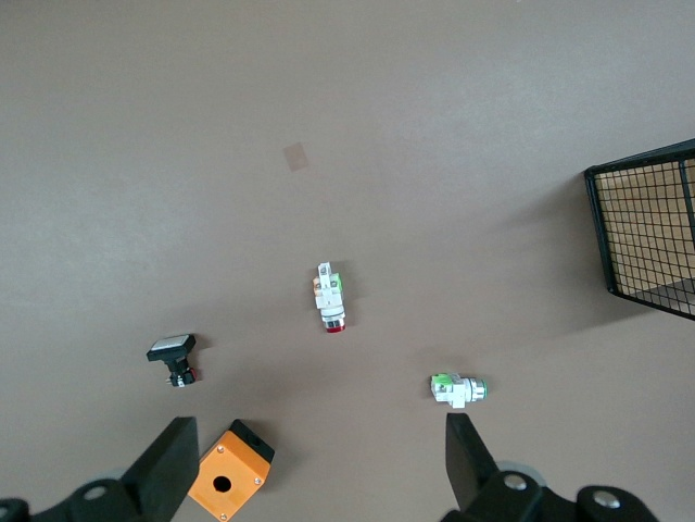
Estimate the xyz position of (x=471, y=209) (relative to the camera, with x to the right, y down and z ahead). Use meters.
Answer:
(0.146, -0.068, 0.510)

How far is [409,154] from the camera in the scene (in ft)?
1.65

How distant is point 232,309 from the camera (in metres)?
0.53

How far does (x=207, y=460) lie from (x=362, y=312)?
9.95 inches

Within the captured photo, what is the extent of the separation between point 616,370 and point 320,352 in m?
0.38

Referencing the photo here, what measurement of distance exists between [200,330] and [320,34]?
1.276 ft

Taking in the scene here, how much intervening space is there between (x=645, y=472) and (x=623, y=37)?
0.55 metres

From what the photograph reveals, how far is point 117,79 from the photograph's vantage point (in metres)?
0.50

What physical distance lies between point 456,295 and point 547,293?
0.372 feet

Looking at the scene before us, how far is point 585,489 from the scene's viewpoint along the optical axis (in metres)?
0.10

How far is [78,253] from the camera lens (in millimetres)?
529

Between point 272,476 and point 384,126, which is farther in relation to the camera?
point 272,476

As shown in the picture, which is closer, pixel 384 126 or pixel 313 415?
pixel 384 126

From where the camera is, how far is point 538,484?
10.3 cm

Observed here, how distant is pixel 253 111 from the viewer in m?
0.50

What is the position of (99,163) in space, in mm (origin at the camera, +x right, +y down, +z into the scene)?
(-309, -125, 512)

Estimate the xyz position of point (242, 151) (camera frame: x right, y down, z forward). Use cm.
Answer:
(-13.0, -13.7, 50.6)

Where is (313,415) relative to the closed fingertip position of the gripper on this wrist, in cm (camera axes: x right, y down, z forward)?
(-3.9, 13.5, 38.8)

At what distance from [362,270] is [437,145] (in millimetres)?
175

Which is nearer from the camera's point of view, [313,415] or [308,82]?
[308,82]

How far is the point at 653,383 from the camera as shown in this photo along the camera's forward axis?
534 millimetres

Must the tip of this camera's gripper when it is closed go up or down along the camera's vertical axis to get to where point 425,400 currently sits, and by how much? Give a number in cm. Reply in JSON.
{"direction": "down", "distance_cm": 11.3}

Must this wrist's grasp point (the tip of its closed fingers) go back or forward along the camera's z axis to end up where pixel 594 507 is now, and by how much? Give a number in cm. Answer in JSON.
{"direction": "back", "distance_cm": 7.1}

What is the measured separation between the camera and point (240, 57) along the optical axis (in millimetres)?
491

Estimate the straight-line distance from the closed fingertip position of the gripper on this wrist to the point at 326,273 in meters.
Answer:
0.34
